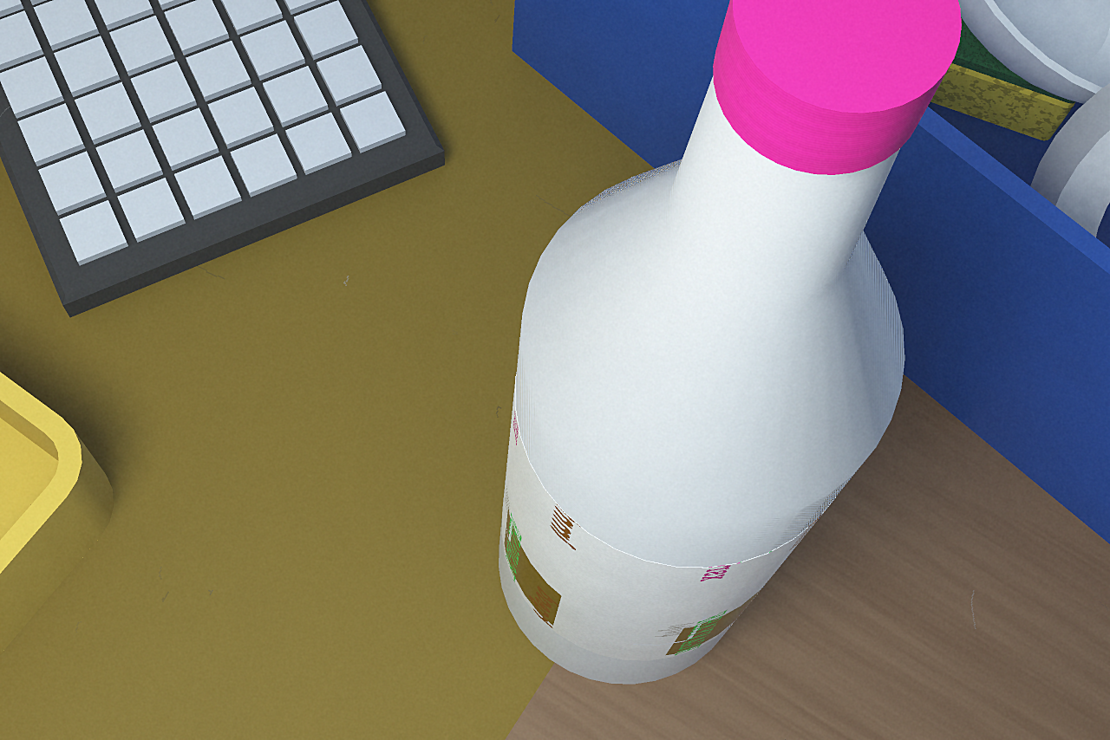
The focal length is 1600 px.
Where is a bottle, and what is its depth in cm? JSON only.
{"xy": [714, 342], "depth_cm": 26.8}
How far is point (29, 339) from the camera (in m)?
0.504
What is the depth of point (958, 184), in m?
0.417
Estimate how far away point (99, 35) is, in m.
0.527
